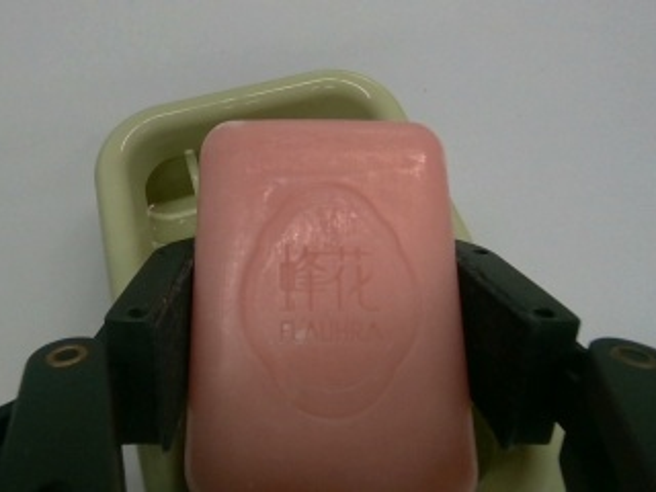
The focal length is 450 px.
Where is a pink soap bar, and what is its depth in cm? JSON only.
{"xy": [329, 394], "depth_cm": 7.0}
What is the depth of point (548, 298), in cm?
7.2
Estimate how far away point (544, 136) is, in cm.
15.7
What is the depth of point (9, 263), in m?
0.139
